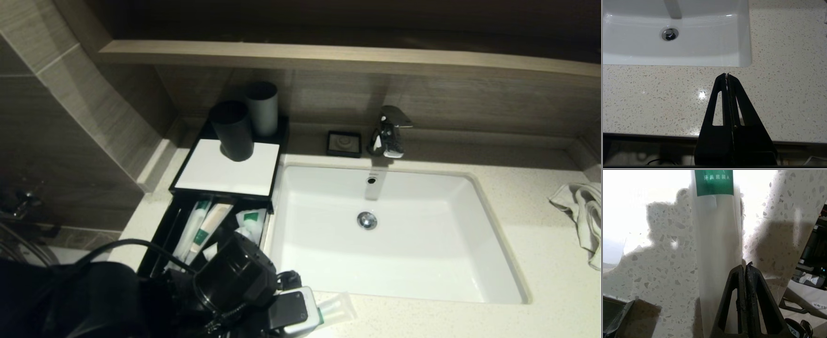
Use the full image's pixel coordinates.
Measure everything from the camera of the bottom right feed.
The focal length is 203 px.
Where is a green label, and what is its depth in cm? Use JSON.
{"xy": [715, 183], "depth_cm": 12.1}
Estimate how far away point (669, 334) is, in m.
0.16
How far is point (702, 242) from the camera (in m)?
0.14
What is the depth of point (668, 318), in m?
0.16
